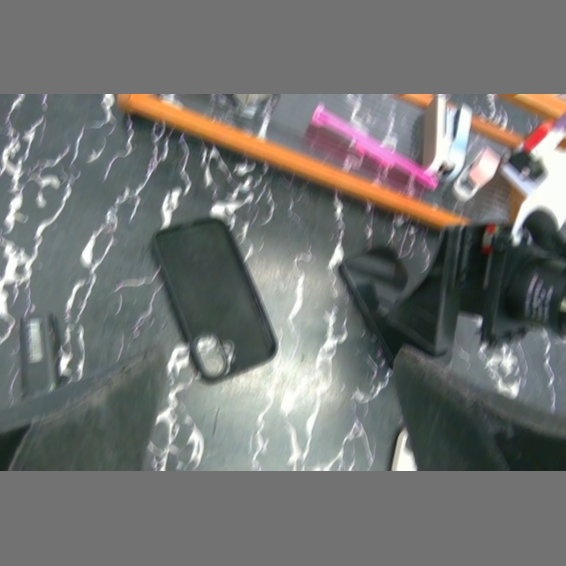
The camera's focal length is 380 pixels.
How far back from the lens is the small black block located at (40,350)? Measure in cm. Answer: 30.0 cm
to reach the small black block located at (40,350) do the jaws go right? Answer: no
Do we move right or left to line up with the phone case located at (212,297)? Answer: left
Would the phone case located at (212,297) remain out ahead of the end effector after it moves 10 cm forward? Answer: yes
